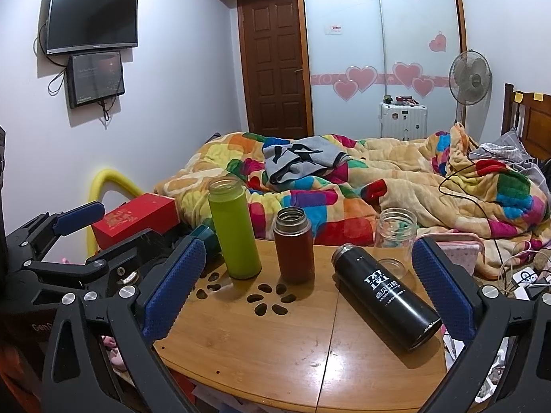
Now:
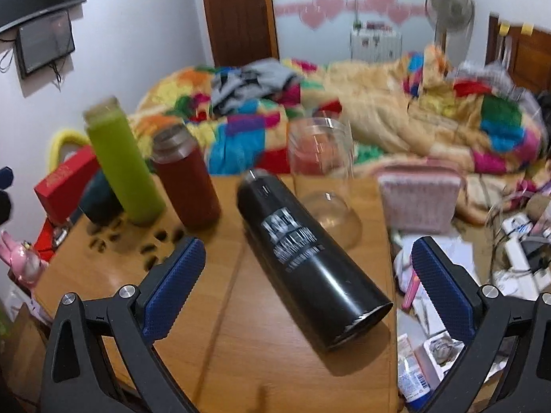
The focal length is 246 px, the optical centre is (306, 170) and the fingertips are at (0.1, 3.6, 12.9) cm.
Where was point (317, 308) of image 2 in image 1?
[402, 326]
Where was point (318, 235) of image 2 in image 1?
[400, 284]
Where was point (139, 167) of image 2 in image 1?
[251, 236]
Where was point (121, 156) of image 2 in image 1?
[241, 226]
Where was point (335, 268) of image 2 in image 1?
[412, 302]
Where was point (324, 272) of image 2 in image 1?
[405, 305]
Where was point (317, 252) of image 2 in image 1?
[400, 294]
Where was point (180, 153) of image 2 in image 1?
[301, 231]
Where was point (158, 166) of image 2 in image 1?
[278, 238]
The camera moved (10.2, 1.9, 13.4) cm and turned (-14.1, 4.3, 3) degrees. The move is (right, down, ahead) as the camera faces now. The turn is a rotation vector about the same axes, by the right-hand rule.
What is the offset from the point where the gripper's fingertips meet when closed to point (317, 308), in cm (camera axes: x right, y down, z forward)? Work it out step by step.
Same point in image 1: (402, 326)
Lens distortion: too large to triangulate
Estimated depth ≈ 15.5 cm
Right of the camera ≈ 0.8 cm
Down from the camera ≈ 9.8 cm
Offset = (right, down, depth) − fingertips = (0.8, 9.8, 15.5) − (0.1, 3.6, 12.9) = (0.7, 6.2, 2.6) cm
If I closed now, would that point be between the fingertips? no
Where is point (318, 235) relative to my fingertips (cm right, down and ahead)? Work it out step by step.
Same point in image 1: (400, 284)
Lens distortion: too large to triangulate
Estimated depth ≈ 19.9 cm
Right of the camera ≈ 0.9 cm
Down from the camera ≈ 5.4 cm
Offset = (right, down, depth) − fingertips = (0.9, 5.4, 19.9) − (0.1, 3.6, 12.9) = (0.8, 1.8, 7.0) cm
If I closed now, would that point be between the fingertips? no
